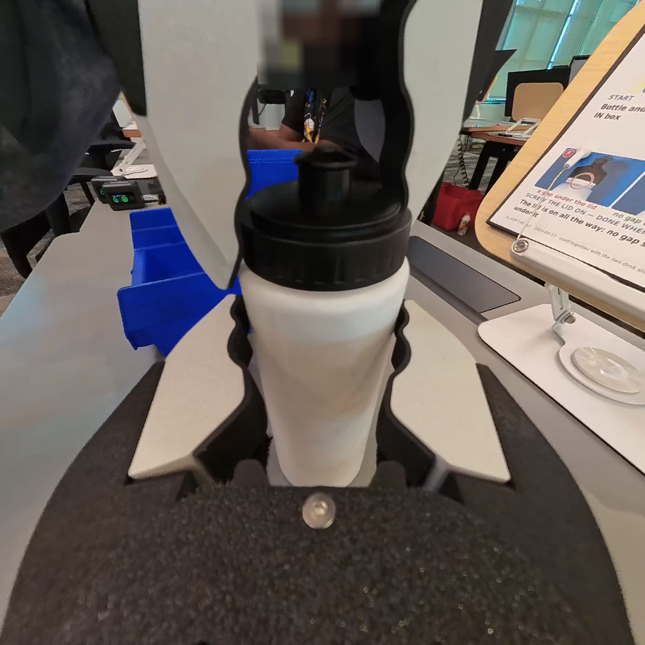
The distance between the lens and pixel (90,457) is 6 cm.
In this photo, of the white bottle at (324,349) and the instruction board at (575,195), the one closer to the camera is the white bottle.
As the crow flies, the instruction board at (575,195) to the black spouted lid at (324,244) is 28 cm.
Out of pixel (633,563) and the black spouted lid at (324,244), the one further from the camera is pixel (633,563).
From the viewpoint of this photo, pixel (81,251) is 50 cm away.
Looking through the camera, pixel (597,85) is about 23 cm away.
Of pixel (185,140) and pixel (628,513), the one with the larger depth is pixel (628,513).
